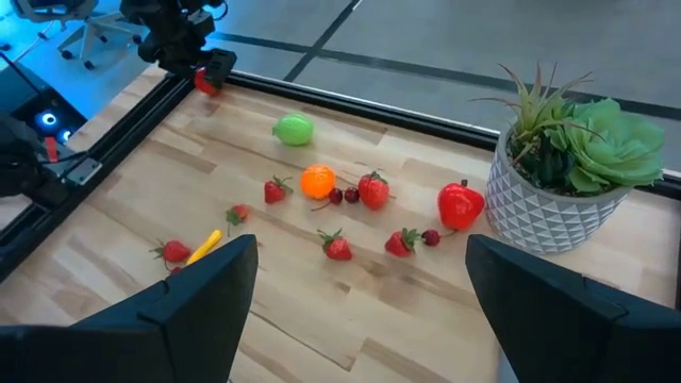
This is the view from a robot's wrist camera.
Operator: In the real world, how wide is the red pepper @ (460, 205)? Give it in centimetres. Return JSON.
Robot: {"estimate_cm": 5.7}
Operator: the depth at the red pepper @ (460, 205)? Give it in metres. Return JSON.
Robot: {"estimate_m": 0.431}
